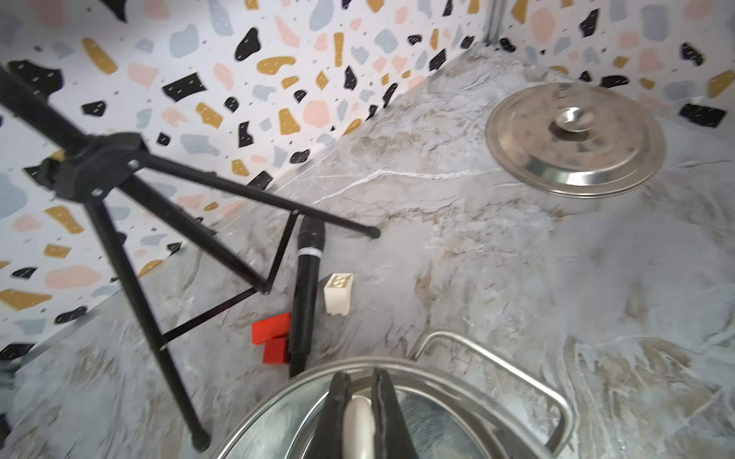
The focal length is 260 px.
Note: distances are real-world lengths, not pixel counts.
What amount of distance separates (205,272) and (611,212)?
65.5 centimetres

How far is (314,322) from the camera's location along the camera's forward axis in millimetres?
377

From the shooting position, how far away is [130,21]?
297 mm

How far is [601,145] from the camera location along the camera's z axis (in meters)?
0.415

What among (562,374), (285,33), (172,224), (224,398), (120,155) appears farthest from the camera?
(285,33)

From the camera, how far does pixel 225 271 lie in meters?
0.449

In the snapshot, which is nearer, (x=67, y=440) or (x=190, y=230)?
(x=190, y=230)

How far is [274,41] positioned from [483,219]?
1.363ft

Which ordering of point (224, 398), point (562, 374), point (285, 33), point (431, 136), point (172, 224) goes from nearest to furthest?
1. point (172, 224)
2. point (562, 374)
3. point (224, 398)
4. point (285, 33)
5. point (431, 136)

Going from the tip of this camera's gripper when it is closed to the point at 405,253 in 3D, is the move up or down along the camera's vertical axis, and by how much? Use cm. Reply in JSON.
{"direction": "up", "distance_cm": 2.9}

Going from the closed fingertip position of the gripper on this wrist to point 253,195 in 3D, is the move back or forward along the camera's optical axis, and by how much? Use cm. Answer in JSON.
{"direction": "forward", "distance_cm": 17.9}

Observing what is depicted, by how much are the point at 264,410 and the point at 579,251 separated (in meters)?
0.425

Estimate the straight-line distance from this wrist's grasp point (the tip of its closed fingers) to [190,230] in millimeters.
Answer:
261

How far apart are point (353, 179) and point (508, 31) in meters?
0.532

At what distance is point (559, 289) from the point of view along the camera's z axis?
1.122 ft

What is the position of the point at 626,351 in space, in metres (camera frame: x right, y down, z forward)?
(0.307, 0.122, 0.299)

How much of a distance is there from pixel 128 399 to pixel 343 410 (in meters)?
0.479

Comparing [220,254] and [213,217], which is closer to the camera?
[220,254]

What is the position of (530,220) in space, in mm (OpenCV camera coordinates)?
(255, -26, 394)

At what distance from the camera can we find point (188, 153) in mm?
421

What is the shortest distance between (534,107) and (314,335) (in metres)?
0.542

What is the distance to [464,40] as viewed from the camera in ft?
2.039

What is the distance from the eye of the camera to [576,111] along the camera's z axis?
438mm

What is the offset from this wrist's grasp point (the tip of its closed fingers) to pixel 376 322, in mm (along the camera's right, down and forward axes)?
(18, 60, 267)

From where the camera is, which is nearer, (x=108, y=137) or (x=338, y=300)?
(x=108, y=137)

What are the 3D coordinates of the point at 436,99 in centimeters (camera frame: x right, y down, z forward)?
(15.9, -28.4, 56.0)

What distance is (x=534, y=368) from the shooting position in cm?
30.6
